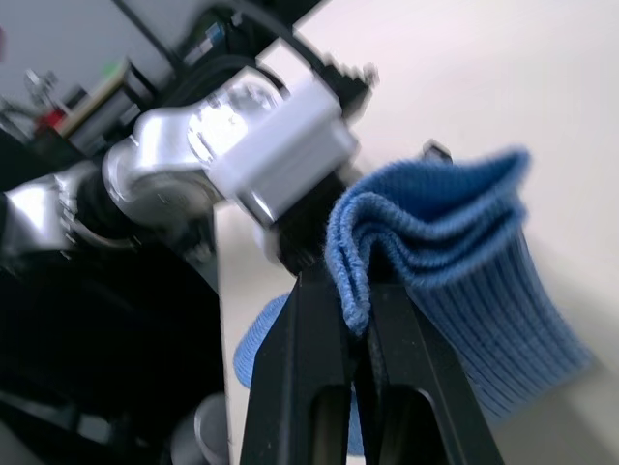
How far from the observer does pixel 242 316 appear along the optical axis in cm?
25.0

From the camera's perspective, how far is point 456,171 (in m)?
0.087

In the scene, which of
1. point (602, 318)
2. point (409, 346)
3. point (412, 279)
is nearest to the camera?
point (409, 346)

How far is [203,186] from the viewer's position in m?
0.235

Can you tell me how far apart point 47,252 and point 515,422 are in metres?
0.304

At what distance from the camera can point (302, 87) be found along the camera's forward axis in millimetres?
118

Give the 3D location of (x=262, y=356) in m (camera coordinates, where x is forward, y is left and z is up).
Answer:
(0.063, 0.008, -0.021)

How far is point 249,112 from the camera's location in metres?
0.183

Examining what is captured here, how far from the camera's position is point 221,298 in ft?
0.893

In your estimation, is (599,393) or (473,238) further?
(599,393)

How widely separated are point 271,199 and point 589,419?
12.2 cm

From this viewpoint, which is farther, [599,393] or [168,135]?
[168,135]

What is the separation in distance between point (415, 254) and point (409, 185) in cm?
1.7

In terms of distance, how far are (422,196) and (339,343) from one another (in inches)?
1.78

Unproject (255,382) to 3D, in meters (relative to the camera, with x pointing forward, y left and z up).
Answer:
(0.060, 0.008, -0.024)

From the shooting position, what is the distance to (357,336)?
0.066 m

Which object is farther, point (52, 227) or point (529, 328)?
point (52, 227)

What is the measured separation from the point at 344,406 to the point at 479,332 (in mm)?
55

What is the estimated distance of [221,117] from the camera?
188 mm

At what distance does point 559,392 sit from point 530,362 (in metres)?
0.030

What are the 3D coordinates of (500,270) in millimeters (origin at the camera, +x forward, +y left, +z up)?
(89, -46, -9)

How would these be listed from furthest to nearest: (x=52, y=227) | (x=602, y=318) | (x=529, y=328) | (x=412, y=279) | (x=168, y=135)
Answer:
1. (x=52, y=227)
2. (x=168, y=135)
3. (x=602, y=318)
4. (x=529, y=328)
5. (x=412, y=279)

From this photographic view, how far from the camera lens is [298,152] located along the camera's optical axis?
4.55 inches
